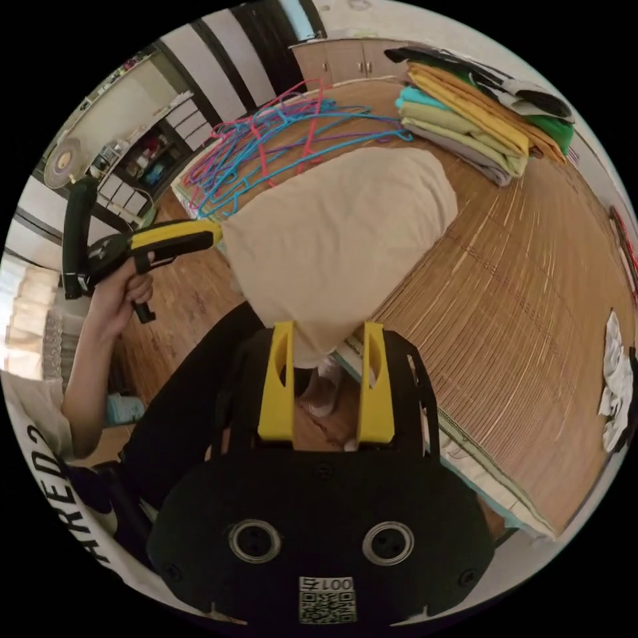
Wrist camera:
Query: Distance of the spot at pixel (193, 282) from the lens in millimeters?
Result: 1227 mm
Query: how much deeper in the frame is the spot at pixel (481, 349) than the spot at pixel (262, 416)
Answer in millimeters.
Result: 122 mm
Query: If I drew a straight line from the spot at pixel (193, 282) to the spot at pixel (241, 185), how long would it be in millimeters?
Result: 1220 mm
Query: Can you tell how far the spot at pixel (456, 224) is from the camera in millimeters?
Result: 222 mm
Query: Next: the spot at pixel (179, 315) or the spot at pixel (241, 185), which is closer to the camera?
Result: The spot at pixel (241, 185)
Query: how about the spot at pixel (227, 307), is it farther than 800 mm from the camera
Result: Yes
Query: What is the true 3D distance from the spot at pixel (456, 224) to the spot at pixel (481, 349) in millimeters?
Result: 195 mm
